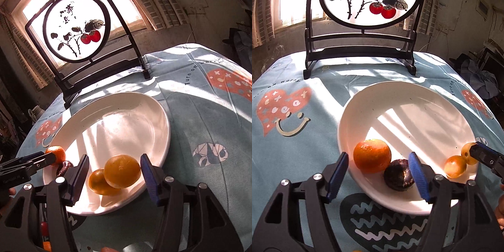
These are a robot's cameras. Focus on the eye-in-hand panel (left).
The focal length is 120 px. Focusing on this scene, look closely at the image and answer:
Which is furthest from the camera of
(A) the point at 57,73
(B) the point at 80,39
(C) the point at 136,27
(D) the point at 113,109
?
(C) the point at 136,27

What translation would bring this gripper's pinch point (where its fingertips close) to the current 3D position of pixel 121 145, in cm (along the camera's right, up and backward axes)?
(0.2, 0.5, -7.0)

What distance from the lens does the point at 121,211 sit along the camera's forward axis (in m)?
0.12

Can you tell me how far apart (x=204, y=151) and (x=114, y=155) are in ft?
0.45

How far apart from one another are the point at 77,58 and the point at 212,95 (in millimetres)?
459

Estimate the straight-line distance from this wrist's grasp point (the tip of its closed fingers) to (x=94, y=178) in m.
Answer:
0.04

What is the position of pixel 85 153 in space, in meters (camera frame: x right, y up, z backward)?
(-0.079, -0.053, -0.219)

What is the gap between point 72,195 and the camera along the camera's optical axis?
6.5cm

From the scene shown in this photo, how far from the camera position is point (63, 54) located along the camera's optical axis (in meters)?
0.38

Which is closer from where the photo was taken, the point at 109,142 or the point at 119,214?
the point at 119,214

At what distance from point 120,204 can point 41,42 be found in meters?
1.50

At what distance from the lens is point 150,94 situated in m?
0.27

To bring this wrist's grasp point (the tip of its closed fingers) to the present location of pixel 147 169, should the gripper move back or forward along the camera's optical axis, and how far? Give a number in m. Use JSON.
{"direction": "back", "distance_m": 0.031}

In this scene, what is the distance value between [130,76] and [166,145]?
13.14 inches

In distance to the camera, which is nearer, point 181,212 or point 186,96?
point 181,212

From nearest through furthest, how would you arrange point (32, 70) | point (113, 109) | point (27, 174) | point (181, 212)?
point (181, 212), point (27, 174), point (113, 109), point (32, 70)

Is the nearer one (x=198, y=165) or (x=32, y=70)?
(x=198, y=165)

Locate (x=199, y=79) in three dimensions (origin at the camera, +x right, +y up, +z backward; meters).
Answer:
(0.172, 0.107, -0.223)

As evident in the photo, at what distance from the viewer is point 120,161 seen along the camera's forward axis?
116 mm

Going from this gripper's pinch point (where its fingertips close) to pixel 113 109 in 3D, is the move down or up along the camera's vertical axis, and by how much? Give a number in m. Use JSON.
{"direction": "up", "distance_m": 0.076}

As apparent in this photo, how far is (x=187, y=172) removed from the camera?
12.5 cm

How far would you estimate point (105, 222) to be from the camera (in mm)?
118

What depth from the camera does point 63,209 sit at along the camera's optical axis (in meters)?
0.05

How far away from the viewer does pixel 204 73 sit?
0.23 m

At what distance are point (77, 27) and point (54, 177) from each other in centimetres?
45.7

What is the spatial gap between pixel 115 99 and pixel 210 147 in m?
0.22

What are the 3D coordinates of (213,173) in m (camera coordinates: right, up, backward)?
(0.102, -0.053, -0.103)
